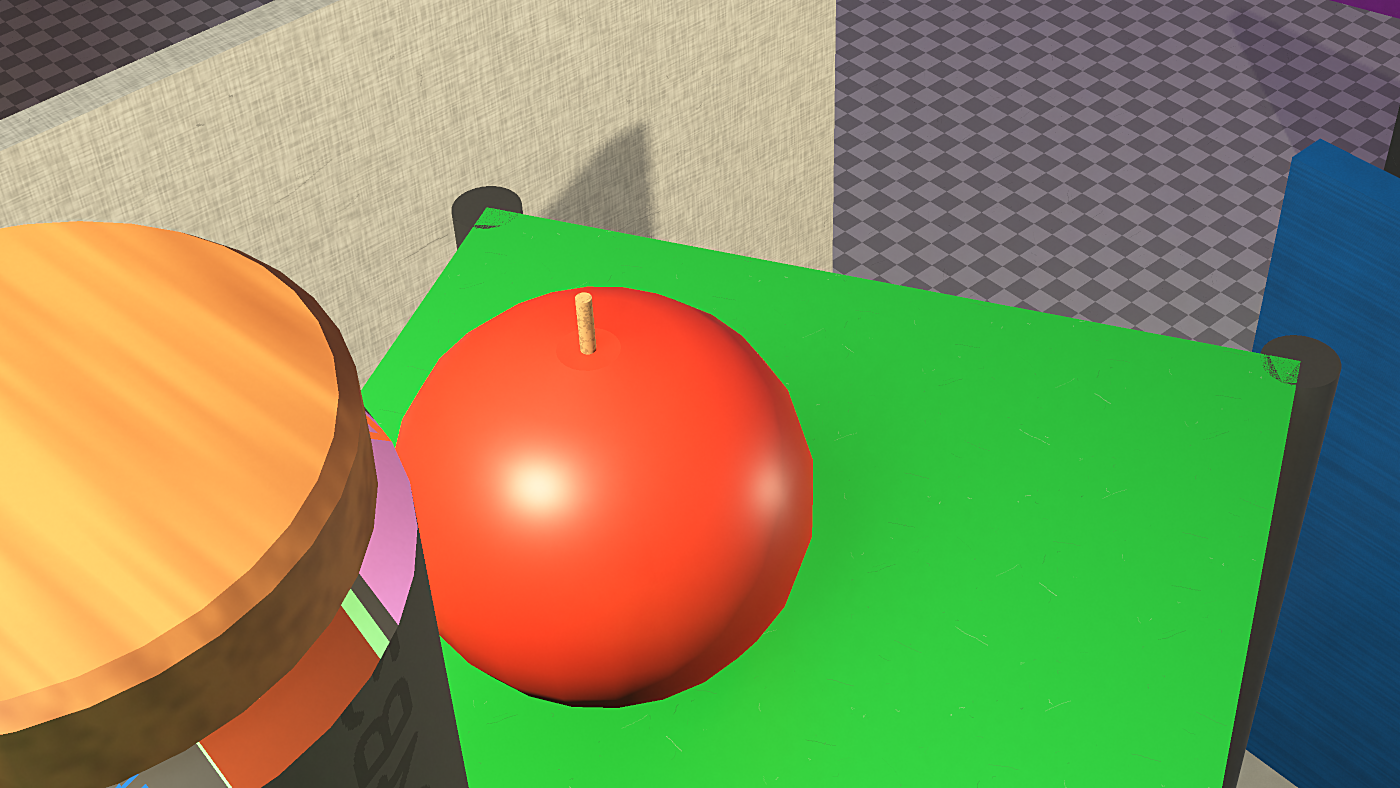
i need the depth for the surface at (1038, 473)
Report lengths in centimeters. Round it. 37 cm
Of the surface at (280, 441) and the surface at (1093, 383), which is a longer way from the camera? the surface at (1093, 383)
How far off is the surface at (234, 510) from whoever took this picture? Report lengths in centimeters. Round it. 18 cm
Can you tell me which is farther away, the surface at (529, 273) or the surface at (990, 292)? the surface at (990, 292)
